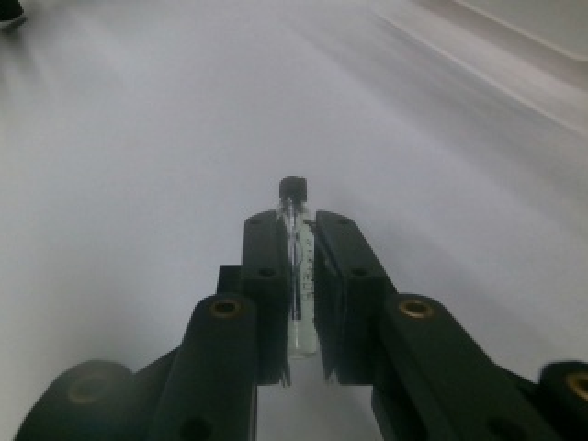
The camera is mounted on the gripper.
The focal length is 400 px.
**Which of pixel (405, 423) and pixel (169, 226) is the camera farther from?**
Pixel (169, 226).

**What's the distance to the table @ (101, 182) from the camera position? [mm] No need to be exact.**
About 190 mm.

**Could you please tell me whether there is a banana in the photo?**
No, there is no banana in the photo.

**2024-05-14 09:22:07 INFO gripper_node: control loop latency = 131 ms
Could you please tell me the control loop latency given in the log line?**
131 ms

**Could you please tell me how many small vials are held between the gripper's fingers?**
There is one vial between the gripper's fingers.

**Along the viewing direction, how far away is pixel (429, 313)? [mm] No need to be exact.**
About 70 mm.

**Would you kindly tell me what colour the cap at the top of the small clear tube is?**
The cap is black.

